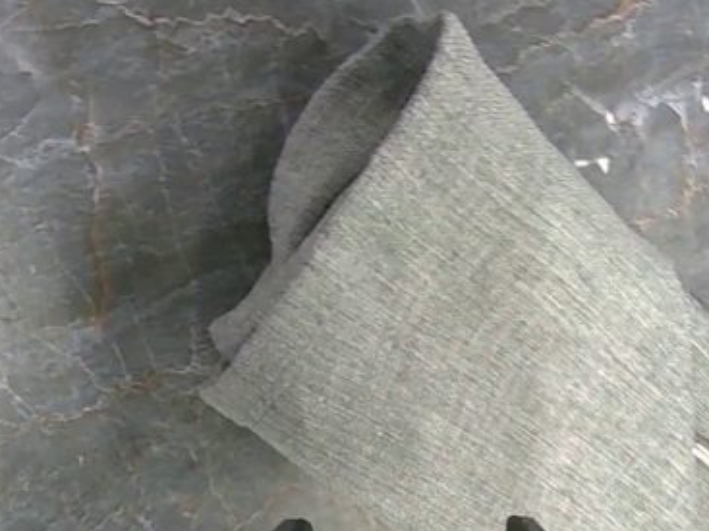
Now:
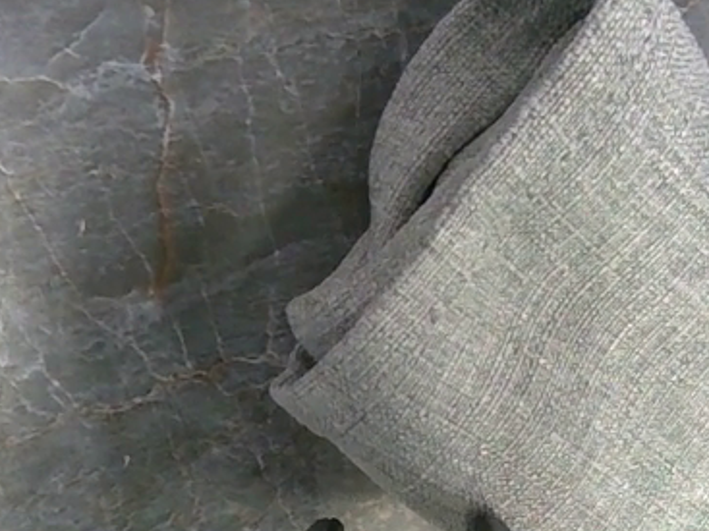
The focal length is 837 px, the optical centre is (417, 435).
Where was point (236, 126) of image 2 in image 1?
[152, 183]
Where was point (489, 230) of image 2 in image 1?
[359, 250]
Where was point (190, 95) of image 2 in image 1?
[113, 161]
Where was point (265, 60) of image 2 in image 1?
[172, 130]
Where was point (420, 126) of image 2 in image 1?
[304, 176]
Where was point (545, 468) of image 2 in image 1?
[430, 443]
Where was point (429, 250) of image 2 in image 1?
[310, 267]
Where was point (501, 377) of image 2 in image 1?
[384, 368]
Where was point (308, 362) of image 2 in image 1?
[225, 365]
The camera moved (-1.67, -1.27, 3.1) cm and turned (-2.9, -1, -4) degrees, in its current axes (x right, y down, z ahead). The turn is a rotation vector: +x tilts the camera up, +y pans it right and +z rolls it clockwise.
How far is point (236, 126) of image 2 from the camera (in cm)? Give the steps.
In image 1: (152, 183)
Lens distortion: small
Corrected for the turn = (152, 183) rotated by (2.9, 1, 4) degrees = (183, 120)
Shift in x = 183 - 236 = -53 px
Pixels from centre = 183 - 417 = -234 px
Depth = (focal length × move right - pixels from centre × move ahead) / shift = (837 × (-1.67) - (-234) × 3.1) / (-53) = (-1397.79 - (-725.4)) / (-53) = -672.39 / (-53) = 12.7 cm
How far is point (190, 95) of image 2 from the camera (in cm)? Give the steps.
In image 1: (113, 161)
Lens distortion: small
Corrected for the turn = (113, 161) rotated by (2.9, 1, 4) degrees = (145, 95)
Shift in x = 145 - 190 = -45 px
Pixels from centre = 145 - 417 = -272 px
Depth = (focal length × move right - pixels from centre × move ahead) / shift = (837 × (-1.67) - (-272) × 3.1) / (-45) = (-1397.79 - (-843.2)) / (-45) = -554.59 / (-45) = 12.3 cm
